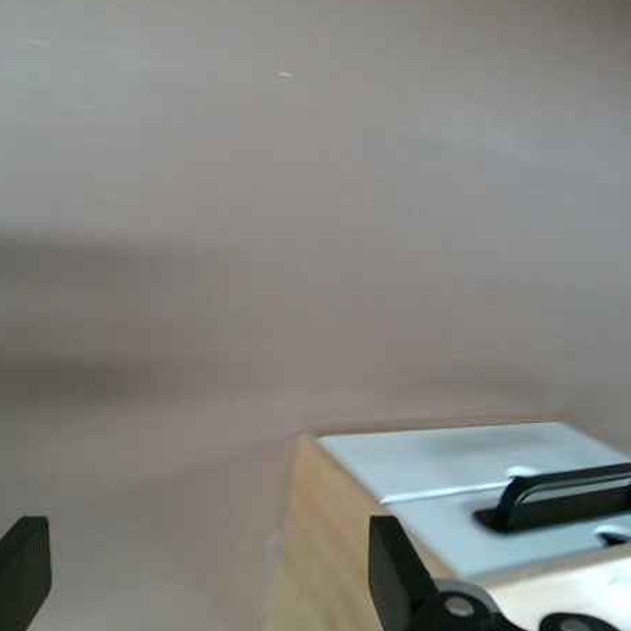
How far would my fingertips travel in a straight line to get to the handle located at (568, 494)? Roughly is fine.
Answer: 35 cm.
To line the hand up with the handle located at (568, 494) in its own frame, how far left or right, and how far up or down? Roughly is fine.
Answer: 25 cm to the right, 9 cm down.
